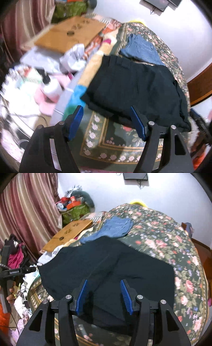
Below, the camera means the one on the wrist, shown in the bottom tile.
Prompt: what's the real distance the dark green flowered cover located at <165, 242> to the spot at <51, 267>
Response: 0.502 meters.

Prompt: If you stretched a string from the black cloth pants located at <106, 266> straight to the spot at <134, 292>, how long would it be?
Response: 0.112 meters.

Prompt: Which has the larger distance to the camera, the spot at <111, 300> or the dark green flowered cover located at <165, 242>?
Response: The dark green flowered cover located at <165, 242>.

